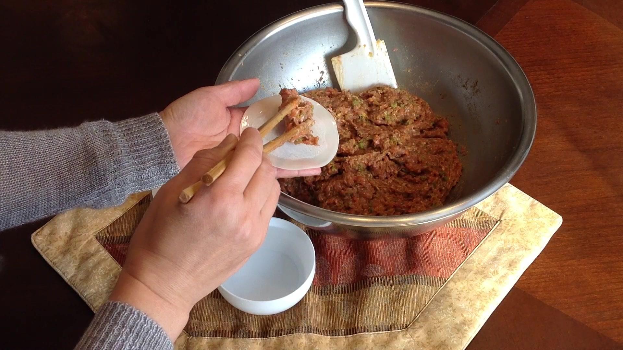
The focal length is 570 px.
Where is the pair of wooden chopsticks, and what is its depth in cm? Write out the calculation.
Position in the image: (232, 147)
Edges: (179, 198), (298, 104)
Span in pixels = sqrt((298 - 179)**2 + (198 - 104)**2) = 152 px
True span ~ 12.0 cm
Distance = focal length * true span / span in pixels = 570 * 12.0 / 152 = 45.0 cm
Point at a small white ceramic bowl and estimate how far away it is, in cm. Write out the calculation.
Position in the image: (273, 272)
Edges: (241, 309), (306, 235)
Span in pixels = sqrt((306 - 241)**2 + (309 - 235)**2) = 98 px
True span ~ 10.4 cm
Distance = focal length * true span / span in pixels = 570 * 10.4 / 98 = 60.5 cm
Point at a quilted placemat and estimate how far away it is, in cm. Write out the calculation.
Position in the image: (346, 278)
Edges: (65, 278), (518, 278)
Span in pixels = 518 - 65 = 453 px
True span ~ 48.1 cm
Distance = focal length * true span / span in pixels = 570 * 48.1 / 453 = 60.5 cm
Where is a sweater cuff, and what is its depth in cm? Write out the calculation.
Position in the image: (142, 155)
Edges: (137, 192), (147, 114)
Span in pixels = sqrt((147 - 137)**2 + (192 - 114)**2) = 79 px
True span ~ 7.7 cm
Distance = focal length * true span / span in pixels = 570 * 7.7 / 79 = 55.6 cm
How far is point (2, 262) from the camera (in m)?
0.626
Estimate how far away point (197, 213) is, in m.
0.418
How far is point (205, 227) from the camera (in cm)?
42.2
